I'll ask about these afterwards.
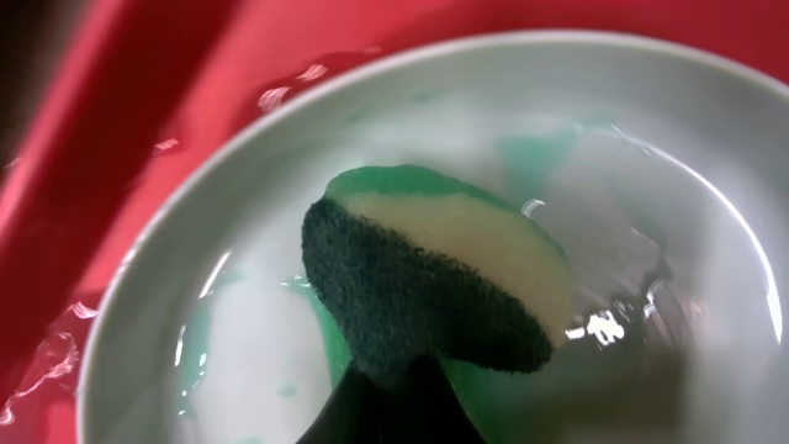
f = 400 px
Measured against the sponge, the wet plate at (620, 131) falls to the right in the image.
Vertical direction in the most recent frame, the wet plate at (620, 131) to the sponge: down.
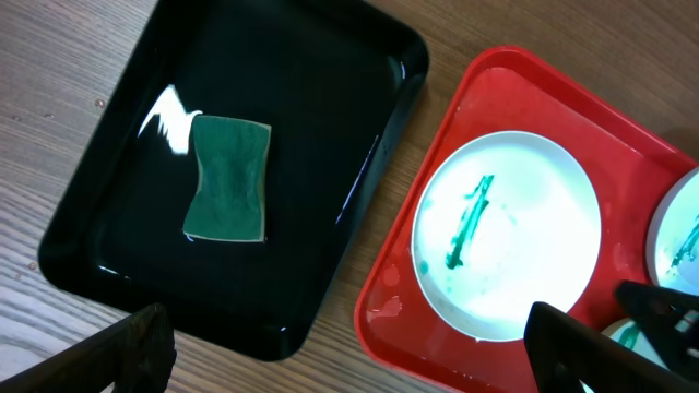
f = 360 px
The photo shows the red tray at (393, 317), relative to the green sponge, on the right.
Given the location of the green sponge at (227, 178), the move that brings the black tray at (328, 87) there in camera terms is 70 mm to the left, 77 mm down and 36 mm back.
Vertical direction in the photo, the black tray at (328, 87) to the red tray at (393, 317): down.
